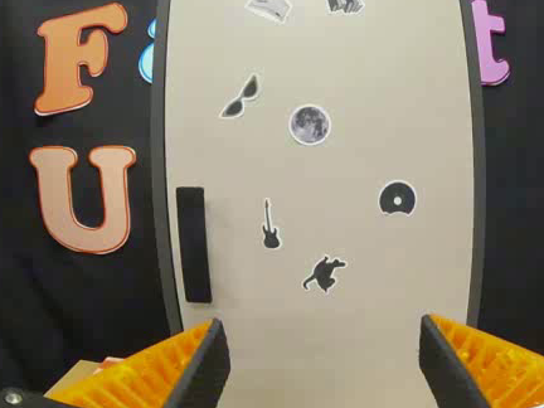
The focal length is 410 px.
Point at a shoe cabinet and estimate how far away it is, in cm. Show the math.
Position in the image: (320, 188)
Edges: (155, 200), (483, 187)
Apparent span = sqrt((483 - 155)**2 + (200 - 187)**2) = 328 px
Real span ~ 35.4 cm
Distance from the camera = focal length * real span / apparent span = 410 * 35.4 / 328 = 44.2 cm
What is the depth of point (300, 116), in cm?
42.1
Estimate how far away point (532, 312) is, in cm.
103.2
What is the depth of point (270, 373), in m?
0.419
